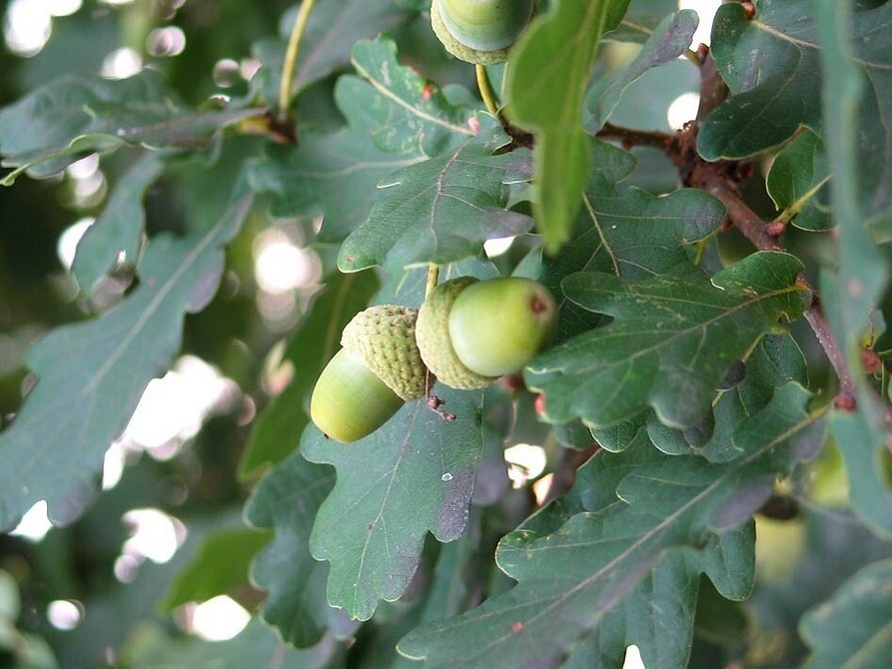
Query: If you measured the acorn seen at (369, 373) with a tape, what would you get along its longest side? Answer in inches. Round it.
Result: 1 inch end to end.
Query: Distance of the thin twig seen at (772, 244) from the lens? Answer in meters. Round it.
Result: It's 0.24 meters away.
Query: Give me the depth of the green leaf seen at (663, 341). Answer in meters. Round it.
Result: 0.21 meters, roughly.
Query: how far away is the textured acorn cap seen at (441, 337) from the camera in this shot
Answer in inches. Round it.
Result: I'd say 9 inches.
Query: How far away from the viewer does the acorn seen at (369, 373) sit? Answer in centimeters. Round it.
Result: It's roughly 23 centimeters from the lens.
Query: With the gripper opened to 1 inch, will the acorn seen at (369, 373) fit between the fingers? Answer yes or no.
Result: Yes.
